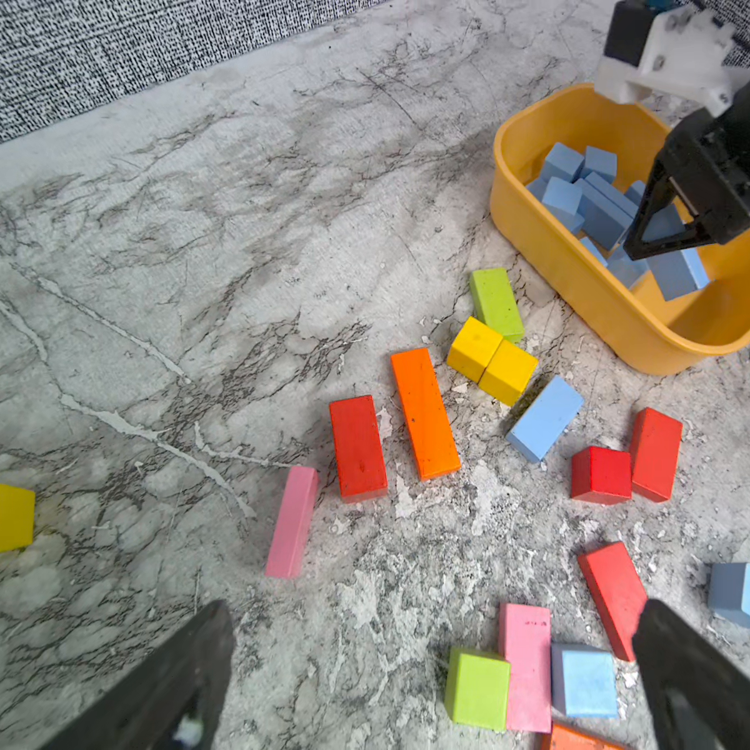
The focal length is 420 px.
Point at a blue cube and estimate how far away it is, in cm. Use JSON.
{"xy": [584, 679], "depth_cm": 22.9}
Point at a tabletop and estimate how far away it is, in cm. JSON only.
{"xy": [75, 326], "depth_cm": 29.6}
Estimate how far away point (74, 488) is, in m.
0.26
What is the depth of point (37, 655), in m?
0.23
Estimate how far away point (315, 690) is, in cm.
23.7
